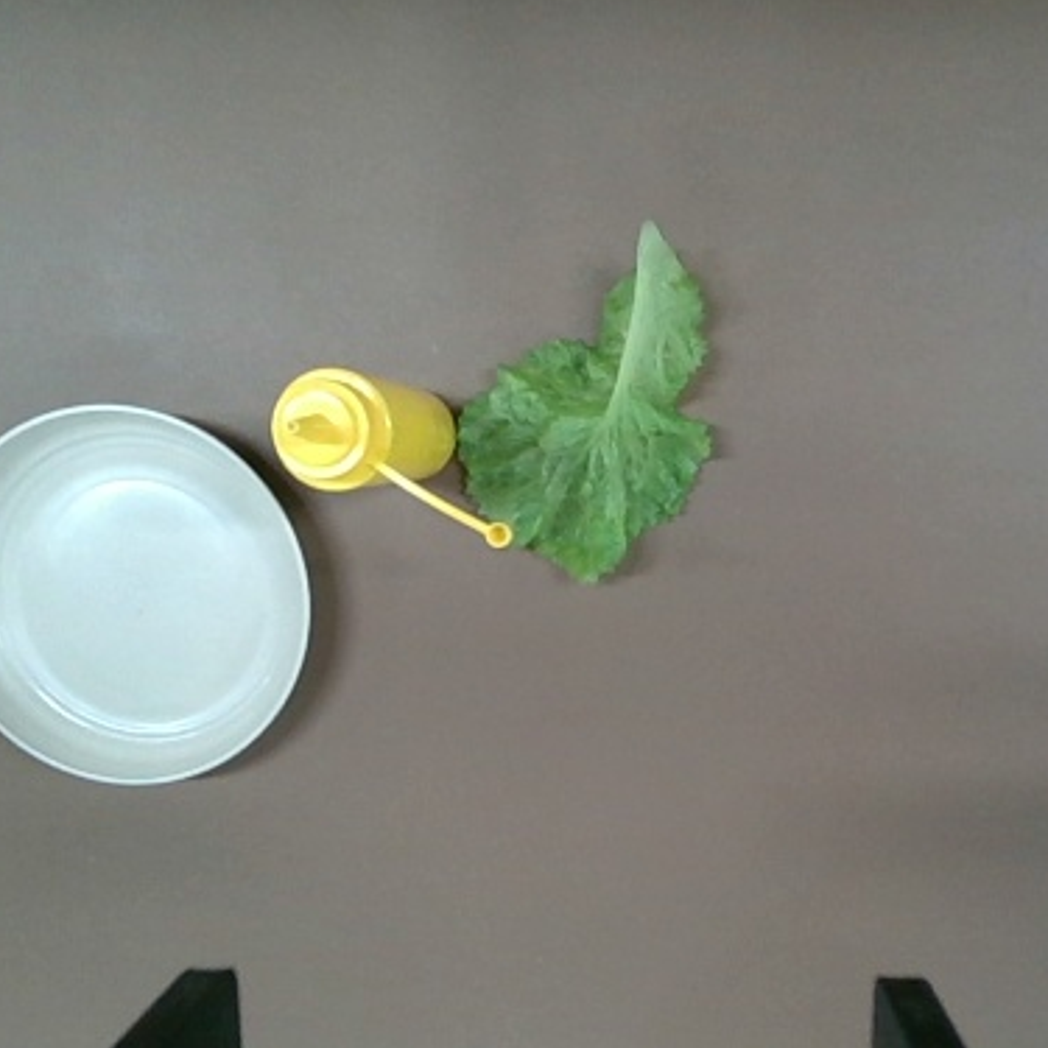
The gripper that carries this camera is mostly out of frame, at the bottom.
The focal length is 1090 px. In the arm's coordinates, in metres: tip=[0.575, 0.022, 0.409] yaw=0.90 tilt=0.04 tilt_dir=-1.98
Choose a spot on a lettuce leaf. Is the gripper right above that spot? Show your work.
Lettuce leaf: pixel (579, 448)
Spot straight below the gripper: (644, 621)
Offset right in the image ≈ -0.031 m
Offset up in the image ≈ 0.090 m
Image right, in the arm's axes = (cos(yaw), sin(yaw)) = (cos(0.90), sin(0.90)) = (0.622, 0.783)
Image up, in the arm's axes = (-sin(yaw), cos(yaw)) = (-0.783, 0.622)
Move = offset right * image right + offset up * image up = -0.031 * (0.622, 0.783) + 0.090 * (-0.783, 0.622) = (-0.090, 0.032) m
Goal = tip + move = (0.575, 0.022) + (-0.090, 0.032) = (0.485, 0.054) m
Length of the move = sqrt((-0.090)^2 + 0.032^2) = 0.096 m
Lined up (within 0.02 m)? 0.096 >= 0.02, so no
